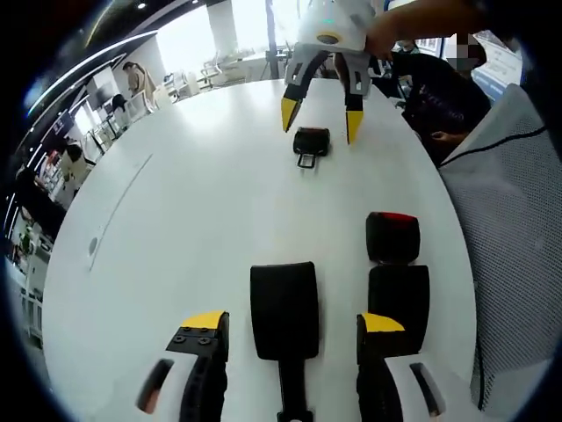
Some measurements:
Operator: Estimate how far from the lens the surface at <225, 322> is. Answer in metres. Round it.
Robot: 0.10
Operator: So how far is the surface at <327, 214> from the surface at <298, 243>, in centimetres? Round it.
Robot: 4
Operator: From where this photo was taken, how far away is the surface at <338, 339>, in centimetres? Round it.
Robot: 13
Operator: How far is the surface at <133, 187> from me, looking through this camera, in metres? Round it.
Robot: 0.25
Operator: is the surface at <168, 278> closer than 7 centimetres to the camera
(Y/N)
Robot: N
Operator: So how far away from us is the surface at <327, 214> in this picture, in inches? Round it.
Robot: 7
